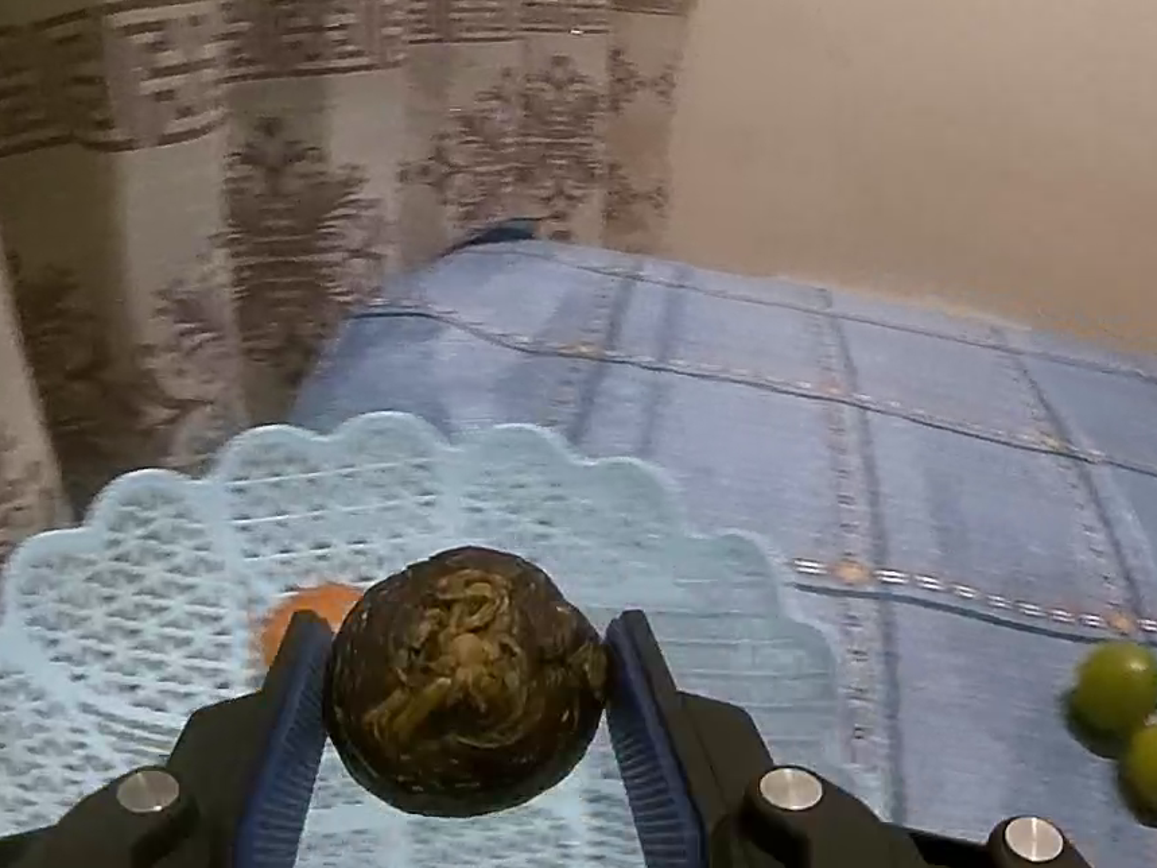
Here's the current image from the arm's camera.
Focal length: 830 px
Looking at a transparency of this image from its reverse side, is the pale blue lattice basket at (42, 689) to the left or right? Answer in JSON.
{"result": "right"}
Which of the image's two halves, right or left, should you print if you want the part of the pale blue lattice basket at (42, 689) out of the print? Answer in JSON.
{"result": "right"}
